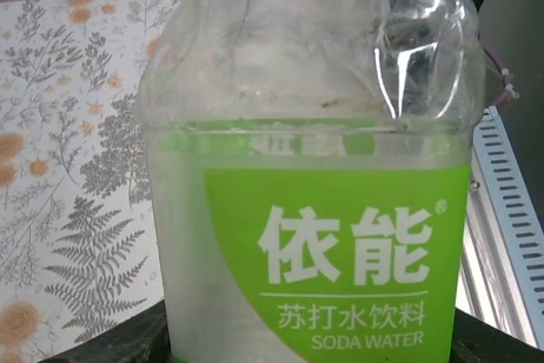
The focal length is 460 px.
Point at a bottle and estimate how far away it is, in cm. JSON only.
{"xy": [311, 97], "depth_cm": 6.4}
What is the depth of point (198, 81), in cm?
6.8
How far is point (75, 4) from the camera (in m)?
0.63
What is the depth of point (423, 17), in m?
0.07
